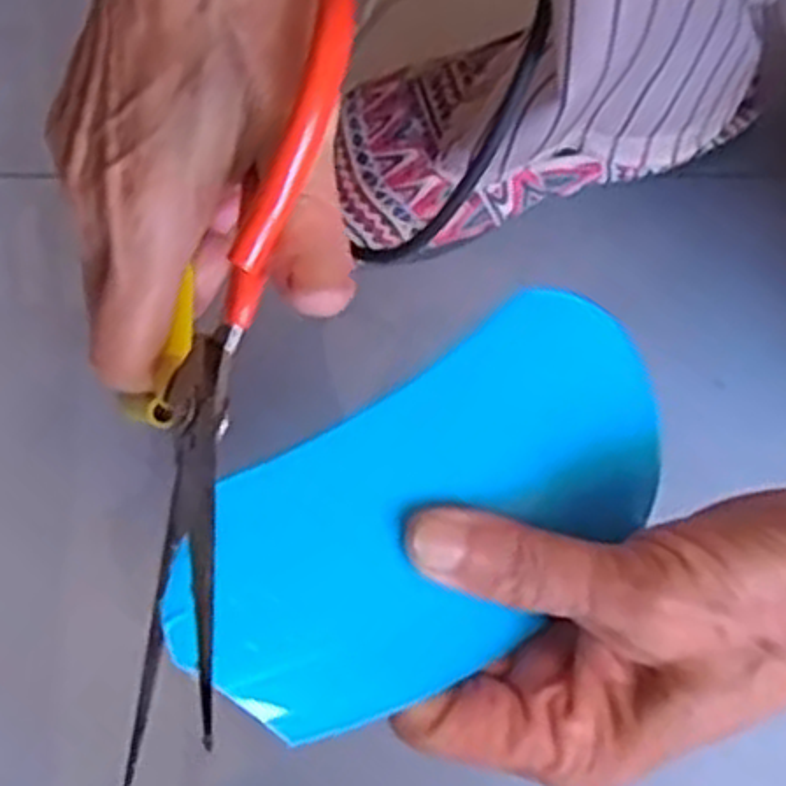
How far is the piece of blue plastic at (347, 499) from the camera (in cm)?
27.8
